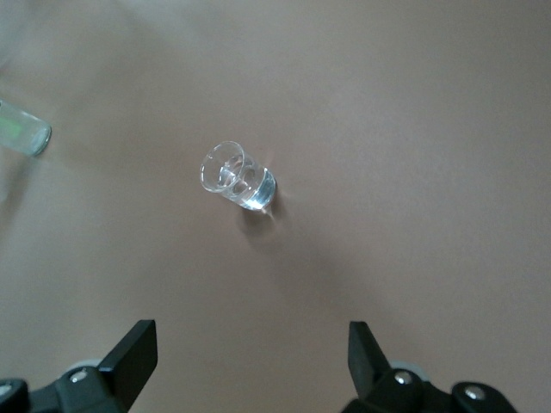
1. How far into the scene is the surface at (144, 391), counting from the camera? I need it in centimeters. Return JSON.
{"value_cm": 32.4}
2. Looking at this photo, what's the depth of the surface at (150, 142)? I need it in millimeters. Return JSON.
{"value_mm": 453}
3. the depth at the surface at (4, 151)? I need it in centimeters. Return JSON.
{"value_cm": 69.6}
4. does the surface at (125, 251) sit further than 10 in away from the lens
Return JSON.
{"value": true}
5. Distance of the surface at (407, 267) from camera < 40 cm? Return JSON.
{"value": true}
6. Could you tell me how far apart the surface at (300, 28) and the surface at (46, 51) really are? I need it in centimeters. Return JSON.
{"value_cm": 71.2}
